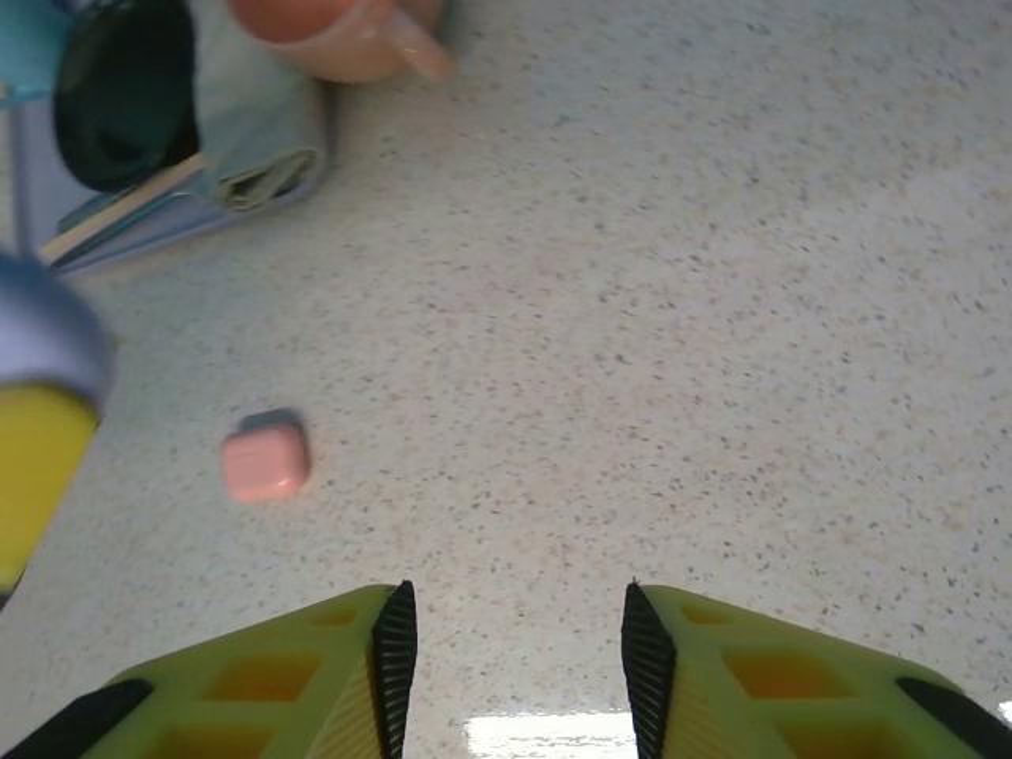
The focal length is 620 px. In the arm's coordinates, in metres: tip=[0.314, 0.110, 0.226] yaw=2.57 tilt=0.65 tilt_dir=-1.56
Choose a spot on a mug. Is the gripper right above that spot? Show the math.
Mug: pixel (342, 40)
Spot straight below the gripper: (695, 488)
Offset right in the picture ≈ -0.145 m
Offset up in the picture ≈ 0.213 m
Picture right, in the arm's axes = (cos(yaw), sin(yaw)) = (cos(2.57), sin(2.57)) = (-0.841, 0.541)
Picture up, in the arm's axes = (-sin(yaw), cos(yaw)) = (-0.541, -0.841)
Move = offset right · picture right + offset up · picture up = -0.145 · (-0.841, 0.541) + 0.213 · (-0.541, -0.841) = (0.007, -0.258) m
New position = tip + move = (0.314, 0.110) + (0.007, -0.258) = (0.321, -0.148) m
Length of the move = √(0.007² + (-0.258)²) = 0.258 m
Lined up (within 0.02 m)? 0.258 ≥ 0.02, so no
